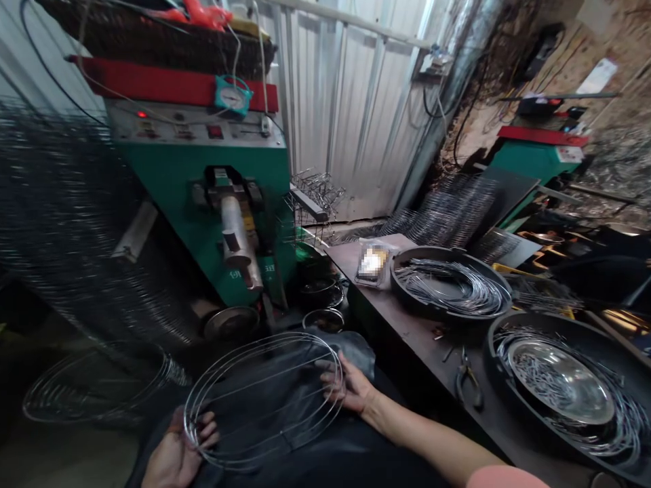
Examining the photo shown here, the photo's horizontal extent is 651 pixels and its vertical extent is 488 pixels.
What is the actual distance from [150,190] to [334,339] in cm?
67.0

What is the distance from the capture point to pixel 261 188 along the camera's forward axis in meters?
0.650

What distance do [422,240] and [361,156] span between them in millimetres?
795

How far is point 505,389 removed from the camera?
1.301ft

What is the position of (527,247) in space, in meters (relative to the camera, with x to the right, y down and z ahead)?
(1.416, 0.035, 1.344)

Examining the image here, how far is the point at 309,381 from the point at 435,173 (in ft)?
7.573

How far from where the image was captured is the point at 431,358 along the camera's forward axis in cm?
52.2

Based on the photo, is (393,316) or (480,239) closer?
(393,316)

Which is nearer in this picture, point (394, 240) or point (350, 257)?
point (350, 257)

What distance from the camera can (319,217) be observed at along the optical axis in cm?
52.9

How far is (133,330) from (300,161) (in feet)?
3.907

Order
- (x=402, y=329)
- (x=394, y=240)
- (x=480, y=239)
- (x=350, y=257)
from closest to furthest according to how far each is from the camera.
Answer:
(x=402, y=329), (x=350, y=257), (x=394, y=240), (x=480, y=239)

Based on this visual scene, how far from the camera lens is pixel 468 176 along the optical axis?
141.9 cm

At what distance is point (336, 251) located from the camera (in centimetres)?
89.6

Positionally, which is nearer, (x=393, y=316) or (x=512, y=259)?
(x=393, y=316)

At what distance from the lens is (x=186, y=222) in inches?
26.66

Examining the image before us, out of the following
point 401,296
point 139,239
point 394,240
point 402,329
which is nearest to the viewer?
point 139,239

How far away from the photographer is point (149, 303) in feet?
2.557

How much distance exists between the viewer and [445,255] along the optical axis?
80.7cm

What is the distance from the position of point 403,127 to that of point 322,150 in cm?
54.3

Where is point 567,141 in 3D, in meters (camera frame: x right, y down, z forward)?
(1.352, -0.763, 1.066)

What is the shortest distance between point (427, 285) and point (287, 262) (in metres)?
0.588

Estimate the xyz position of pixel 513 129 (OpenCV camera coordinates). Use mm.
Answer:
(1102, -897, 1159)
